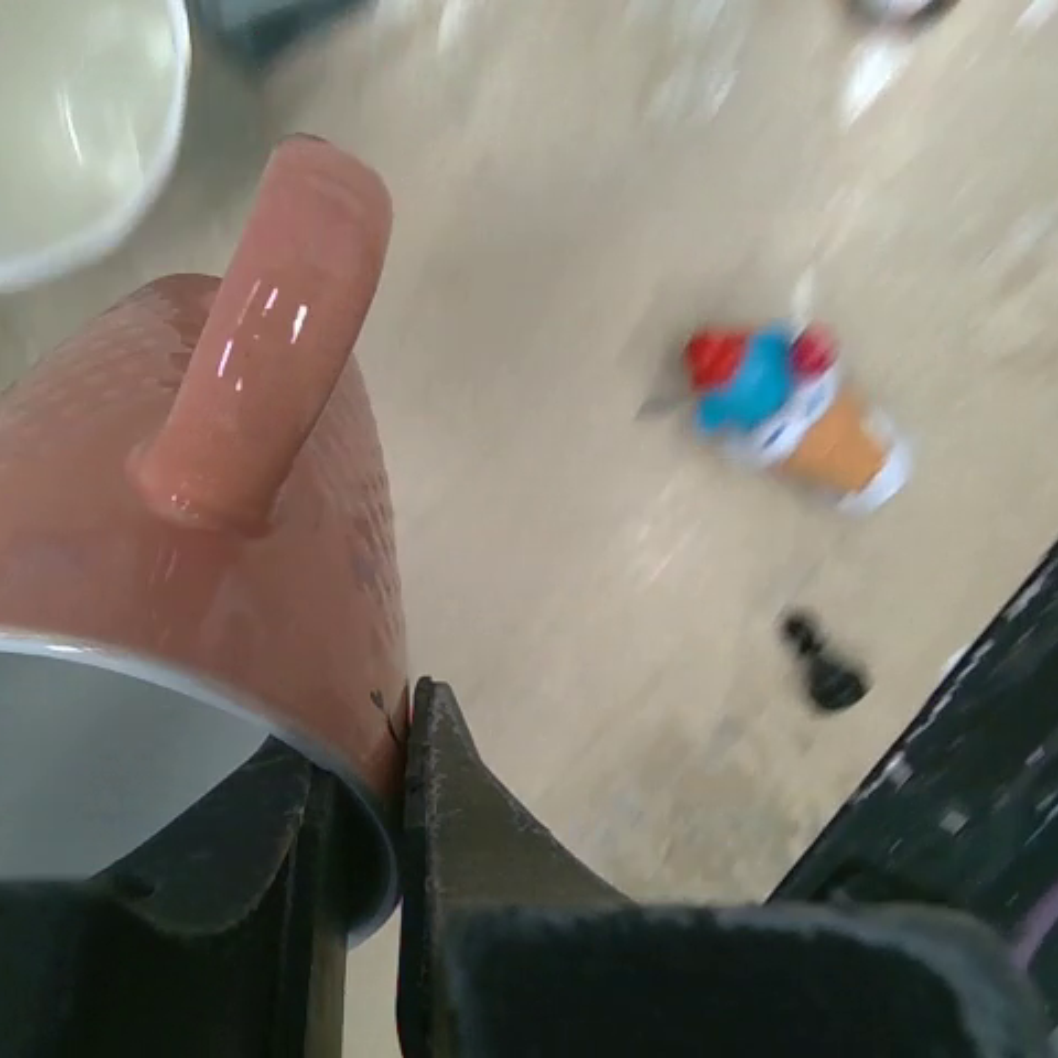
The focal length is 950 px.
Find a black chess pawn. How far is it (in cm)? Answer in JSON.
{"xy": [829, 673], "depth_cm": 31.5}
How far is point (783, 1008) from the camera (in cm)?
3.1
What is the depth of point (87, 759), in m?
0.153
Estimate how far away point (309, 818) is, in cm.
8.8
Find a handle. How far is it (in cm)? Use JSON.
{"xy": [298, 287], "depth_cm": 9.6}
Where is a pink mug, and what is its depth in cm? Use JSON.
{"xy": [111, 607], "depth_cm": 8.9}
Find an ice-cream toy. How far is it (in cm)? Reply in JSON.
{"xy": [779, 408], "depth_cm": 26.5}
